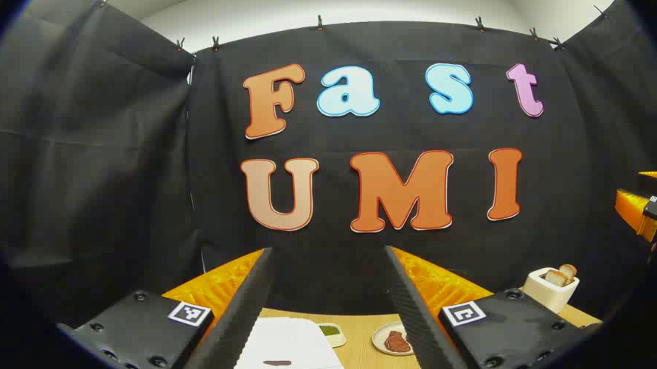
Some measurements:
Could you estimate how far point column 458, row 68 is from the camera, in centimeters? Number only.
68.7
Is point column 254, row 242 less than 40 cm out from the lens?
No
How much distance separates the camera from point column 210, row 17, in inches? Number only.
45.4
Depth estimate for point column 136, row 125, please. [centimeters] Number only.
64.6
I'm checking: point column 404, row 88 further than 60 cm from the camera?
Yes
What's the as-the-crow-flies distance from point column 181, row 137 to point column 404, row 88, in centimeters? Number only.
97.9
